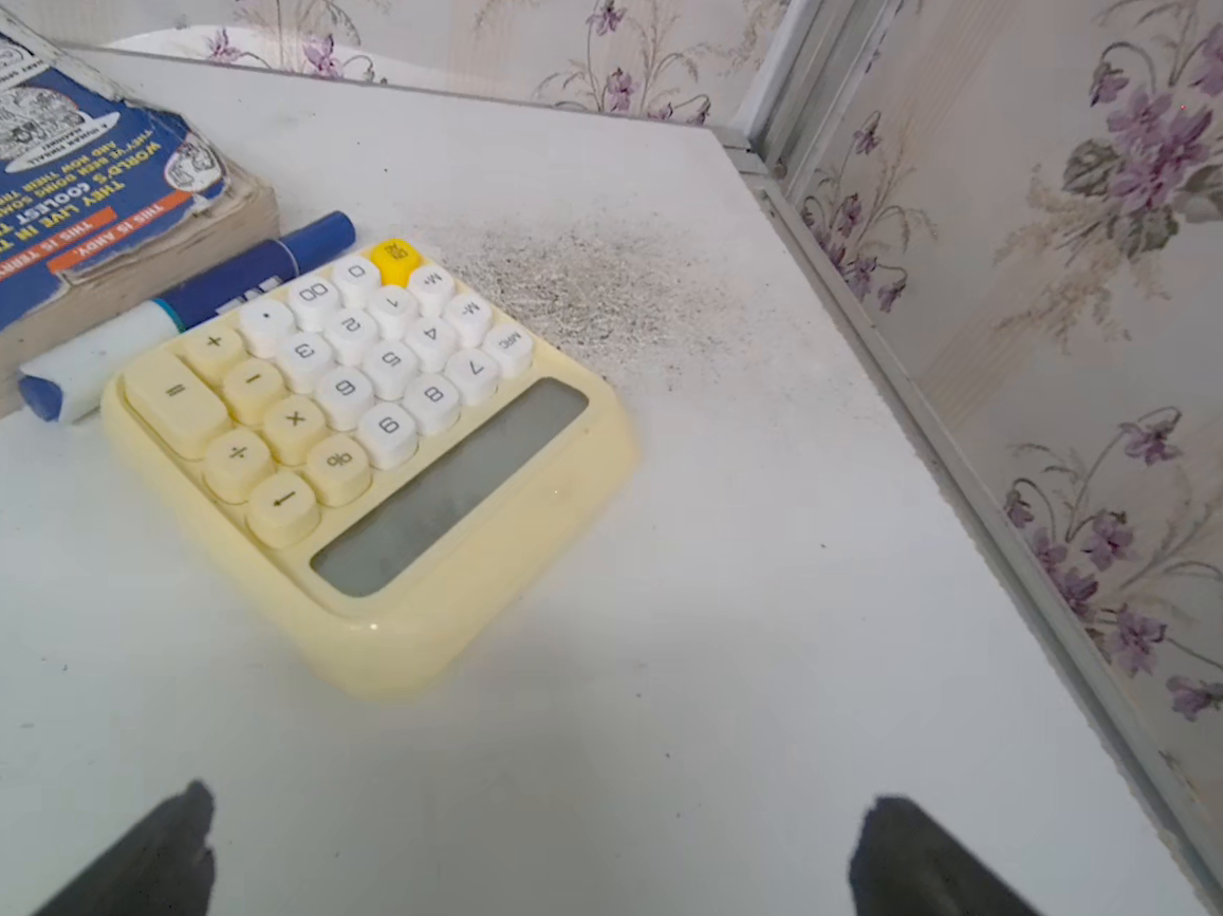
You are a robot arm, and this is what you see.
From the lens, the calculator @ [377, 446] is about 21.0 centimetres away.
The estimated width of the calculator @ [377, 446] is 12.6 centimetres.
